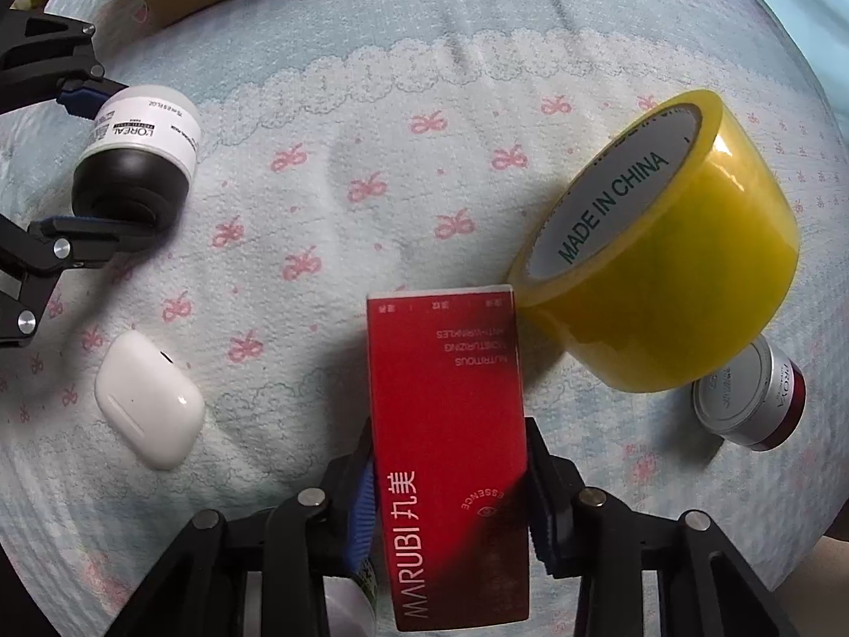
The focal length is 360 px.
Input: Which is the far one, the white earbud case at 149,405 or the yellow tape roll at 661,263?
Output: white earbud case
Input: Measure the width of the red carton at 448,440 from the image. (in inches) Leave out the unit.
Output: 1.5
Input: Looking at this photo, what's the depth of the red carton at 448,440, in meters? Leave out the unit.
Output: 0.089
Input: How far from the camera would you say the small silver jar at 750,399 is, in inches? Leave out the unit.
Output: 4.5
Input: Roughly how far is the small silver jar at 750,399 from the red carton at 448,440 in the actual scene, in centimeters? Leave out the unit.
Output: 13.3
